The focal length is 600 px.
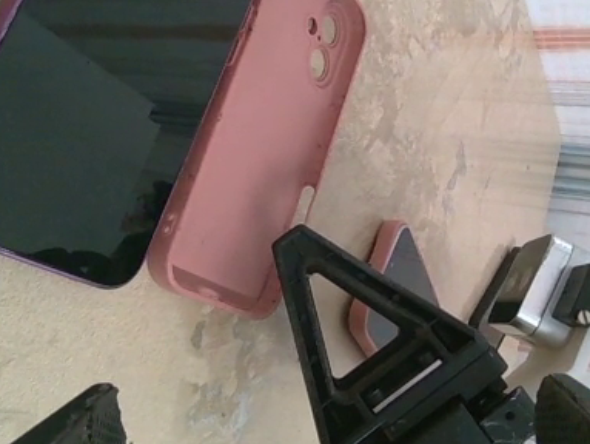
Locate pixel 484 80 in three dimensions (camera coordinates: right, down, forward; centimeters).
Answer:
(15.6, -11.6, 48.4)

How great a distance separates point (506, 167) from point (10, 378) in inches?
19.80

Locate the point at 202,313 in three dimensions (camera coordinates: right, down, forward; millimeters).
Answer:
(-35, 35, 234)

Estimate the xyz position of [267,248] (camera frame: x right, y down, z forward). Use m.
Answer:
(-0.012, 0.011, 0.260)

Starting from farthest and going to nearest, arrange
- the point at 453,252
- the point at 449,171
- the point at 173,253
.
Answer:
the point at 453,252 > the point at 449,171 > the point at 173,253

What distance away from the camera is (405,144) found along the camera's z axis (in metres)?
0.370

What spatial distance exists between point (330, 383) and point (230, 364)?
0.175 feet

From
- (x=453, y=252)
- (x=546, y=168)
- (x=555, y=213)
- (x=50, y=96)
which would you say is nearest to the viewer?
(x=50, y=96)

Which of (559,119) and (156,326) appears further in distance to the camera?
(559,119)

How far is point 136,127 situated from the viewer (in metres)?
0.182

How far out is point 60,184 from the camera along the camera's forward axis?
165mm

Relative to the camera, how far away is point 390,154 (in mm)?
352

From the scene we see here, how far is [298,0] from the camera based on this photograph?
9.86 inches

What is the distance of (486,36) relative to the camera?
471 millimetres

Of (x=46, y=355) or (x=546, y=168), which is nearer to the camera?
(x=46, y=355)

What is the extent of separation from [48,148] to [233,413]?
14.8cm

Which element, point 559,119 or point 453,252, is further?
point 559,119

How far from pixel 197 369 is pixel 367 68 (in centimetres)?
17.5

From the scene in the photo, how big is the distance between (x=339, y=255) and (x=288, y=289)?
23 millimetres

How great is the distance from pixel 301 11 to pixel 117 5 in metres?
0.104

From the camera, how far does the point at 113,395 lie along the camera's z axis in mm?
91

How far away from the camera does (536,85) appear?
2.084 ft

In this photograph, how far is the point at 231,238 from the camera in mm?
239
